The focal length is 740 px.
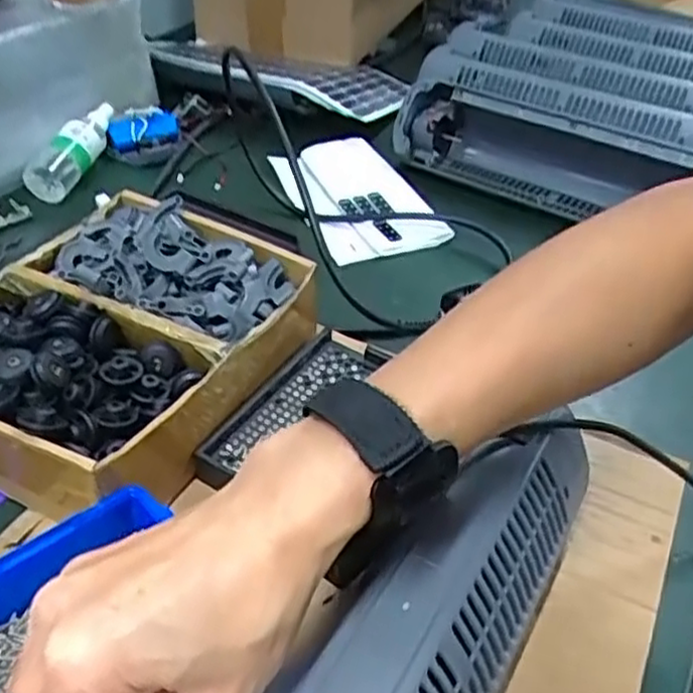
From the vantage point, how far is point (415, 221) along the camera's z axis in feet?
2.118

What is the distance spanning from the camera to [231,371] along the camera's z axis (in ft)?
1.485

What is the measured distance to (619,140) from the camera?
2.192ft

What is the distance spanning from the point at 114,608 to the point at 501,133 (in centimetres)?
61.6

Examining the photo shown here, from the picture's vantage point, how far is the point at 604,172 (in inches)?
27.26

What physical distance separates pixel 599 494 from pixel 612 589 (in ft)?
0.200

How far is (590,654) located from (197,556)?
0.226m

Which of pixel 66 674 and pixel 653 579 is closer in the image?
pixel 66 674

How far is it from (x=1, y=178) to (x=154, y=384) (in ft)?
1.176

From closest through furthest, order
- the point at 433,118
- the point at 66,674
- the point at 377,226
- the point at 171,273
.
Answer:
the point at 66,674 < the point at 171,273 < the point at 377,226 < the point at 433,118

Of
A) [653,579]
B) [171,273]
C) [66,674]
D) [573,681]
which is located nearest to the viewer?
[66,674]

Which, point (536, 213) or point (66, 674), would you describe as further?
point (536, 213)

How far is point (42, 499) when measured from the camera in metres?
0.400

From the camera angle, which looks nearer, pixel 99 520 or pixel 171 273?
pixel 99 520

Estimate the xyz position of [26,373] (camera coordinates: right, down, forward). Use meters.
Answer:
(-0.169, 0.014, 0.388)

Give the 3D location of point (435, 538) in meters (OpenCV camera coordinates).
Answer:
(0.038, 0.082, 0.314)

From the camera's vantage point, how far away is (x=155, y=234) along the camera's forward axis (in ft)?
1.538

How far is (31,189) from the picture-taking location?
0.664 m

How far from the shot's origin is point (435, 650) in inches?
11.05

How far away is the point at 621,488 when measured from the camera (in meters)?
0.438

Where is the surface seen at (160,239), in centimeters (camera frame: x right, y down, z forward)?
(-12.0, -6.9, 47.7)

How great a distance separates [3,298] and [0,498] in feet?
0.410

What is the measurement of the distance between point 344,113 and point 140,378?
448 mm
